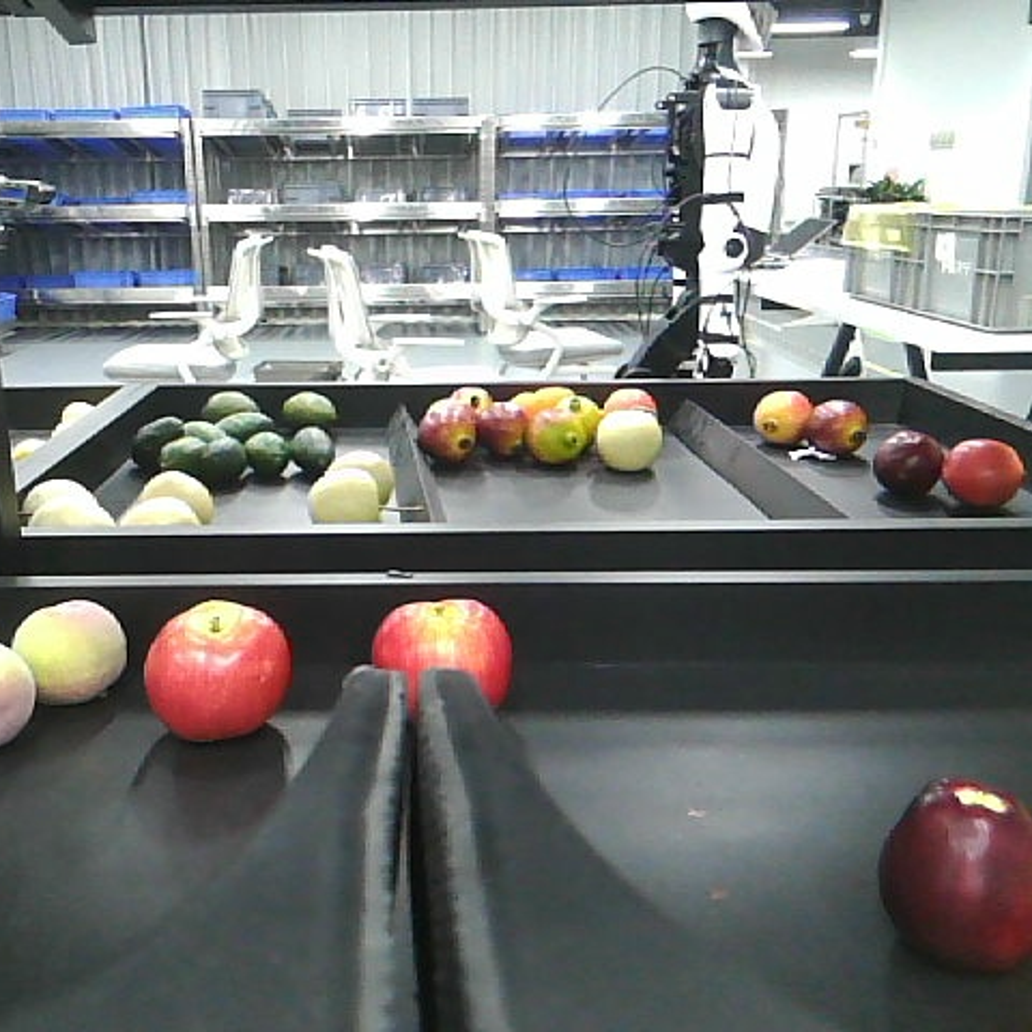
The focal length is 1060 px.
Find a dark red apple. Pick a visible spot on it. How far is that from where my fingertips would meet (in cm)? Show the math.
Where the fingertips would meet: at (406, 751), depth ≈ 12.0 cm
Dark red apple: at (968, 882), depth ≈ 49.2 cm
Ahead = object depth - fingertip depth = 49.2 - 12.0 = 37.2 cm
Right of the fingertips ≈ 25.8 cm
Down from the fingertips ≈ 15.2 cm
Total distance = sqrt(ahead^2 + right^2 + down^2) = sqrt(37.2^2 + 25.8^2 + 15.2^2) = 47.8 cm
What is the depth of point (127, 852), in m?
0.62
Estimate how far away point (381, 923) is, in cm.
7.1
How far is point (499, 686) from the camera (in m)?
0.74
